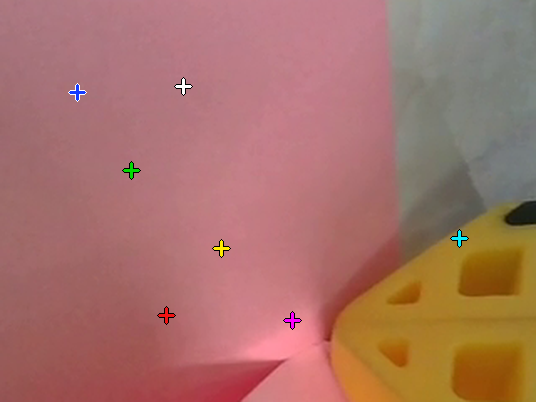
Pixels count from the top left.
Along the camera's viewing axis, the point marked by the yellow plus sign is 0.10 m out.
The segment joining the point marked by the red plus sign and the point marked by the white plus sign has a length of 0.03 m.
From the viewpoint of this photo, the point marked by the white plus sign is 0.09 m away.
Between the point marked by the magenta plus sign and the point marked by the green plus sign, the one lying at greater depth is the point marked by the magenta plus sign.
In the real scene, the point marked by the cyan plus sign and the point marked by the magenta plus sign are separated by 0.03 m, point to point.
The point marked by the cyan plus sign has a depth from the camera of 0.12 m.
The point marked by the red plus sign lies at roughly 0.10 m from the camera.
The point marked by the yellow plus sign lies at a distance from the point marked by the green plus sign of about 0.02 m.
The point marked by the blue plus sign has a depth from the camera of 0.08 m.
